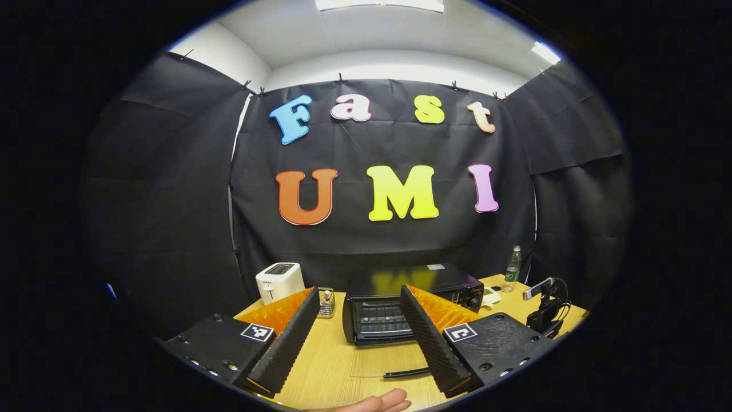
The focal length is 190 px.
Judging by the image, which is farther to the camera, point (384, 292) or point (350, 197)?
point (350, 197)

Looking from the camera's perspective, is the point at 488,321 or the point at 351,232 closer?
the point at 488,321

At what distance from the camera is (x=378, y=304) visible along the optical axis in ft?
1.056

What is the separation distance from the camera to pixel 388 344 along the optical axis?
0.332m

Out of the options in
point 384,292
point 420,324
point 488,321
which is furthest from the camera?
point 384,292

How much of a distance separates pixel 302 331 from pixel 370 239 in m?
0.712

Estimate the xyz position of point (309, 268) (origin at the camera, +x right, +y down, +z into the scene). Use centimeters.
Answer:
(-24.9, 30.4, 77.5)

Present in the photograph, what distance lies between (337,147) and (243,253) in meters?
0.765

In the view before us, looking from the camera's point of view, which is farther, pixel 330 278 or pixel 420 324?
pixel 330 278

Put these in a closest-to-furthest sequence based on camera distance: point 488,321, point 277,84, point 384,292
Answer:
1. point 488,321
2. point 384,292
3. point 277,84

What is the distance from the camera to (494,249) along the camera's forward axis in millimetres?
767

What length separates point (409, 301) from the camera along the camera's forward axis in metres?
0.116

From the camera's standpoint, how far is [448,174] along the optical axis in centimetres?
83.0

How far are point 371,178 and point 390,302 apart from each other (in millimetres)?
635

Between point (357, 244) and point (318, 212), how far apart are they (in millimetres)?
240

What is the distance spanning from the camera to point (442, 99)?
0.889 metres

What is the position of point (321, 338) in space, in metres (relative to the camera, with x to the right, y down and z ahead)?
(-0.113, 0.390, 0.363)

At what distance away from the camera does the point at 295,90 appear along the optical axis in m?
0.865

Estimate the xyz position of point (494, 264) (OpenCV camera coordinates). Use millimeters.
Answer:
(709, 332, 757)

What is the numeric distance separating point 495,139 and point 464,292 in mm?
1003

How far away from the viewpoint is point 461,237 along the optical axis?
76.9 centimetres

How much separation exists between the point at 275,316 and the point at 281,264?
606 mm

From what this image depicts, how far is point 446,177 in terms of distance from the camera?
2.719ft
